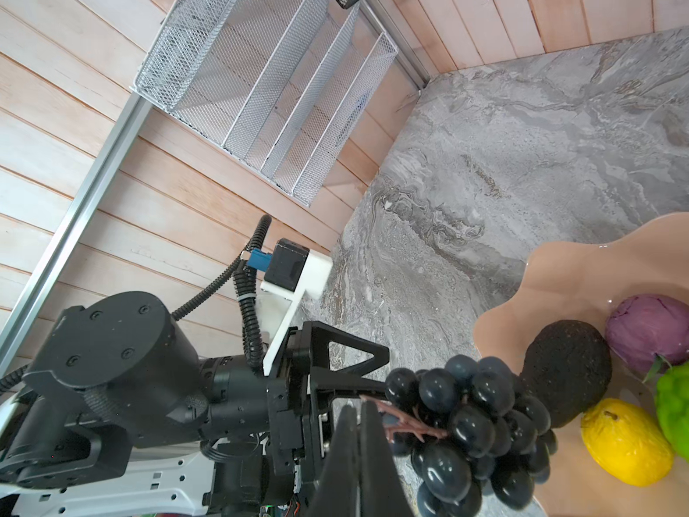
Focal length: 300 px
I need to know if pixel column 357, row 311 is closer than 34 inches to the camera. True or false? true
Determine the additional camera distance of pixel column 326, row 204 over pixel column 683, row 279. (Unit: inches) Estimated 19.4 inches.
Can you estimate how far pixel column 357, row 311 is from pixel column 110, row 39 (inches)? Approximately 22.6 inches.
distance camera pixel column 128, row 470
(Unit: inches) I'd estimate 14.6 inches.
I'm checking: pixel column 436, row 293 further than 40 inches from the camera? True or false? false
